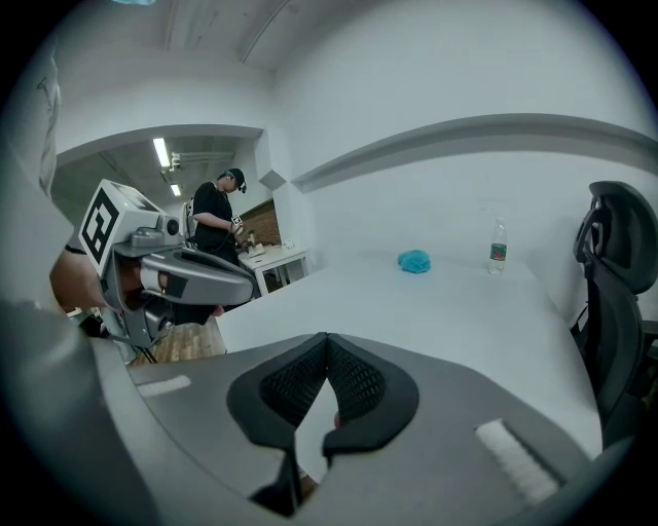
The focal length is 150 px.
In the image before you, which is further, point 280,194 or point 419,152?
point 280,194

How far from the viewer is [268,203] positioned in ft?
7.675

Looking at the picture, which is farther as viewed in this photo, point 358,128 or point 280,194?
point 280,194

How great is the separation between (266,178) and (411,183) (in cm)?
146.1

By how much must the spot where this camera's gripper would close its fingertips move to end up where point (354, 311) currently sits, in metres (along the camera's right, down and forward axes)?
(0.080, 0.105, 0.346)

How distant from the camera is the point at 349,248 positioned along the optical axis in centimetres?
138.5

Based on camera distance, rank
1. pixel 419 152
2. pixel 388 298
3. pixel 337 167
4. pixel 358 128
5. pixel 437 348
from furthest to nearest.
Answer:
pixel 337 167
pixel 358 128
pixel 419 152
pixel 388 298
pixel 437 348

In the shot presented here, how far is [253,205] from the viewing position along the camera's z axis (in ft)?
8.295

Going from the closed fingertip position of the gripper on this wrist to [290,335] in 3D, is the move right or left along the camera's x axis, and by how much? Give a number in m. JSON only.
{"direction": "left", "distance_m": 0.099}

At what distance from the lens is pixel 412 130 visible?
2.158 ft

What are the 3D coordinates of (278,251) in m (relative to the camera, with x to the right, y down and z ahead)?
(-0.552, -0.088, 1.604)

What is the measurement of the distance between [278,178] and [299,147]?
397mm

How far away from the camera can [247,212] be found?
2.863 metres

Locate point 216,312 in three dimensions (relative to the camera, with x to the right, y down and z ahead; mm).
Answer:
(-127, 60, 146)

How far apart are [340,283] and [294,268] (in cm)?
133.6

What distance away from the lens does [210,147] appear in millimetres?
2419

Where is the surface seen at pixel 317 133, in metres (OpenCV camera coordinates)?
(-0.108, -1.057, 1.087)

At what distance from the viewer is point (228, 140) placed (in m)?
2.454

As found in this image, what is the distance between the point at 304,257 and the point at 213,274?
1.404 m

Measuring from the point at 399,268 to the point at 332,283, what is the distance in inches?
12.92

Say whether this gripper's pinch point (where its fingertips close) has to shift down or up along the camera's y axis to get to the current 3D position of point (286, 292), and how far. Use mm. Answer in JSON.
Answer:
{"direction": "down", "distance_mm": 89}

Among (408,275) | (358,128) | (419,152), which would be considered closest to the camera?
(408,275)

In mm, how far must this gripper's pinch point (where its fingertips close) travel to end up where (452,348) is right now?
327

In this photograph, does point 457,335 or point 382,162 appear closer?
point 457,335

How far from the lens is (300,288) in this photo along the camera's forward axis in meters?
0.672

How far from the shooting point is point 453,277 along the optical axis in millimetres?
514

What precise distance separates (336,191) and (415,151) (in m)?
0.715
